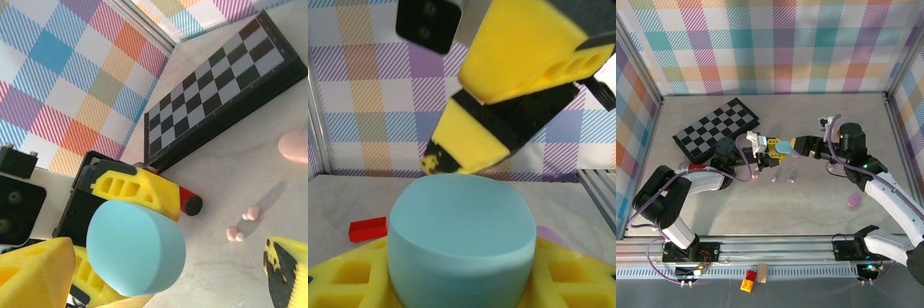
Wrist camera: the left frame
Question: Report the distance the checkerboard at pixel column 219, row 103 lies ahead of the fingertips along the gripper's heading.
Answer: 0.393 m

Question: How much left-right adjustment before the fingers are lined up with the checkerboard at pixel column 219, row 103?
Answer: 0.097 m right

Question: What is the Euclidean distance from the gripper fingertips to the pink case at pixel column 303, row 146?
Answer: 0.296 m

